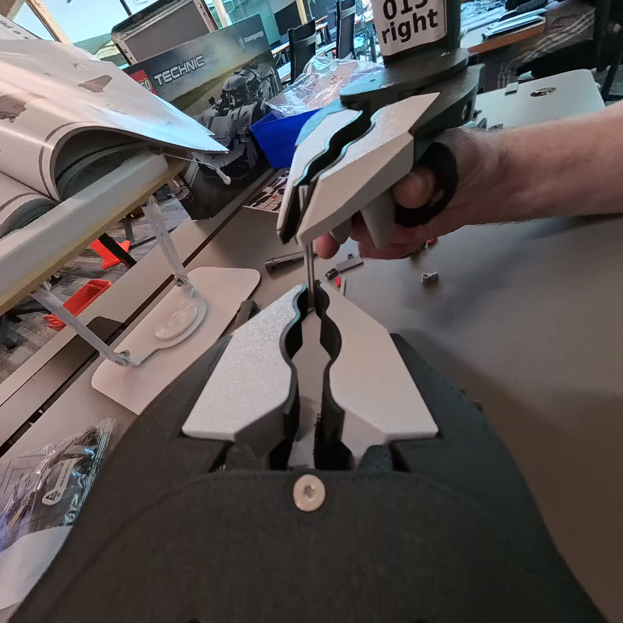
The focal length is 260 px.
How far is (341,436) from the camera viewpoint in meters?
0.072

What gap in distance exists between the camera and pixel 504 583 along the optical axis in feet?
0.129

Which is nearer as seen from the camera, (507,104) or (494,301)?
(494,301)

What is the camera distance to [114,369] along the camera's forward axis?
34.2 cm

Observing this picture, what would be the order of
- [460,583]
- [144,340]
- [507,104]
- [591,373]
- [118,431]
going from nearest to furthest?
[460,583], [591,373], [118,431], [144,340], [507,104]

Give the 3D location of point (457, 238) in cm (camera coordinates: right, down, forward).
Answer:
(16.6, -8.2, 29.7)

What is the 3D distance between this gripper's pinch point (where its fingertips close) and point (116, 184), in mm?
217

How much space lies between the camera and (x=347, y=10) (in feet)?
7.788

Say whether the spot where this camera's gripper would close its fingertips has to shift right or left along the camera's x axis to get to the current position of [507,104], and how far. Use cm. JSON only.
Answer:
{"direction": "right", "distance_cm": 35.6}

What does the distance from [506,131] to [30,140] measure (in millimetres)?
348

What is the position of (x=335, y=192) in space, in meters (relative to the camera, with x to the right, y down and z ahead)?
(0.009, -0.047, 0.104)

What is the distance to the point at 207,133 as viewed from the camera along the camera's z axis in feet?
1.197

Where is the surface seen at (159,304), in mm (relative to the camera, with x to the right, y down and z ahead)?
(-239, -11, 411)

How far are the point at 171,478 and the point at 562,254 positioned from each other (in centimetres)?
32.8

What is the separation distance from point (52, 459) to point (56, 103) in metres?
0.314

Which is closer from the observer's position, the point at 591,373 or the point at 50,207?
the point at 591,373

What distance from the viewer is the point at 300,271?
0.356 metres

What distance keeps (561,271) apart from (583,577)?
21.2cm

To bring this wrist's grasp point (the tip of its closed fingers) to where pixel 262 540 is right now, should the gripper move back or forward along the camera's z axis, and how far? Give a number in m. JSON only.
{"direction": "back", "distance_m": 0.108}

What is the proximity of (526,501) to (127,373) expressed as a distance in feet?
1.275

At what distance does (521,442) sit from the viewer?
16.3 centimetres

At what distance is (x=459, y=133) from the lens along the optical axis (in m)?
0.153

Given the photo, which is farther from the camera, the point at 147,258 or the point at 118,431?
the point at 147,258

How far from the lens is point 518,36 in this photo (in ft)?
3.604

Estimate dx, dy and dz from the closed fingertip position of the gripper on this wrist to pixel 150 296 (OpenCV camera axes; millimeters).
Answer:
(-278, -11, 299)

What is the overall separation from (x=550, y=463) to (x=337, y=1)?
3.514m

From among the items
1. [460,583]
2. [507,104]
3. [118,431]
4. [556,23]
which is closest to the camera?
[460,583]
